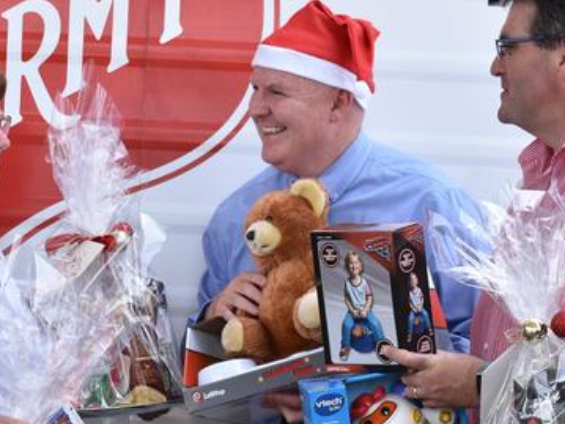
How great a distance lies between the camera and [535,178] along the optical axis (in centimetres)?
724

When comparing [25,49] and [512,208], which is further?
[25,49]

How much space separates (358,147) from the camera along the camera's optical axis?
7724mm

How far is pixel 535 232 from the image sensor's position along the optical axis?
20.2 ft

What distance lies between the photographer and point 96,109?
7.69 metres

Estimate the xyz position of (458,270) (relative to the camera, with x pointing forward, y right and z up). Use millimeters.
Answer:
(6305, 364, -120)

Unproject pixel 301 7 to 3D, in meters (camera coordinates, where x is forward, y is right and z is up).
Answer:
(7.90, 0.05, 0.53)

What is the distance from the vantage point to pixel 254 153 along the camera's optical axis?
26.0 feet

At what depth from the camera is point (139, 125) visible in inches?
310

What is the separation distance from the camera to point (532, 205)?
20.4 ft

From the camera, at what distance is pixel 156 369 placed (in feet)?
24.3

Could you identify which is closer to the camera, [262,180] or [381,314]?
[381,314]

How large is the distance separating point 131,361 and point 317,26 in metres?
0.98

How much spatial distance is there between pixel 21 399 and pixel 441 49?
1.70 meters

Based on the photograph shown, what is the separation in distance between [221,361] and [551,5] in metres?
1.15

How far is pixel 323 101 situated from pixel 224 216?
0.39 m

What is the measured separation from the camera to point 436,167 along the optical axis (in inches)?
305

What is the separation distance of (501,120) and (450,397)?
945 mm

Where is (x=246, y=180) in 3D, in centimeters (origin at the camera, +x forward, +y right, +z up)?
(788, -9, 8)

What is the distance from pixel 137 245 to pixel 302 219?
1.83ft

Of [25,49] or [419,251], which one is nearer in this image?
[419,251]
